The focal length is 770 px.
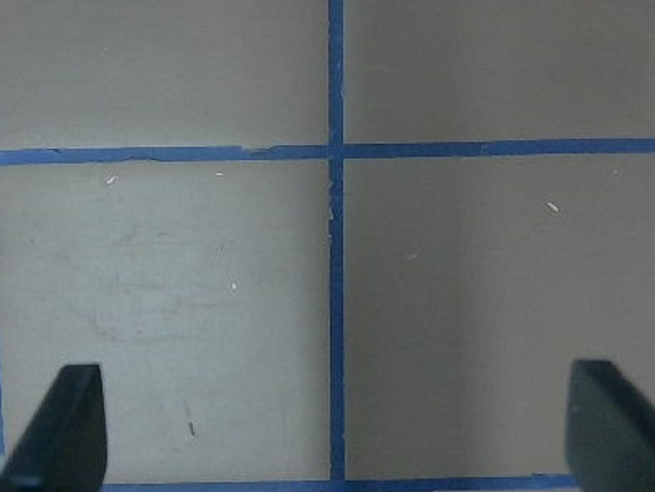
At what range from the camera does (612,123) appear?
20.84 inches

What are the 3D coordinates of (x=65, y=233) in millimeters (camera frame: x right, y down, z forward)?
(-179, -8, 519)

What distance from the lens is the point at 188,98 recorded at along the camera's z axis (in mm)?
509

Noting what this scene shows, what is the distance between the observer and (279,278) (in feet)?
1.752

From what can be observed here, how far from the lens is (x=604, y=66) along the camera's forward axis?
522 mm

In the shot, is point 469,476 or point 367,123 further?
point 469,476

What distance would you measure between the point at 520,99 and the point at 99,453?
17.30 inches

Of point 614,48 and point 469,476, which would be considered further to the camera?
point 469,476

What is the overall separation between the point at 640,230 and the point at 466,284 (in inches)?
4.92

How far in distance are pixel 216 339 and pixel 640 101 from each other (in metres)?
0.331

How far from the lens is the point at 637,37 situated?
52.0cm

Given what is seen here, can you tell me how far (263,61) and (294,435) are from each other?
26.1 centimetres

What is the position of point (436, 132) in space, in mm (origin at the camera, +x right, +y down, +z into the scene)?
(73, -77, 523)

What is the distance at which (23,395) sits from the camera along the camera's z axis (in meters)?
0.537

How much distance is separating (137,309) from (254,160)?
0.131 meters

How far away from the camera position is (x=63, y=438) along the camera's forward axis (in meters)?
0.119

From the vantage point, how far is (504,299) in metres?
0.546

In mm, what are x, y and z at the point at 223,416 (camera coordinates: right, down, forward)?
(-73, 120, 549)

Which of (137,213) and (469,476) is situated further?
(469,476)

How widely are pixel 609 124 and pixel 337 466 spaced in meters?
0.302

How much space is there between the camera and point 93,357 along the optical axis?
53.6cm
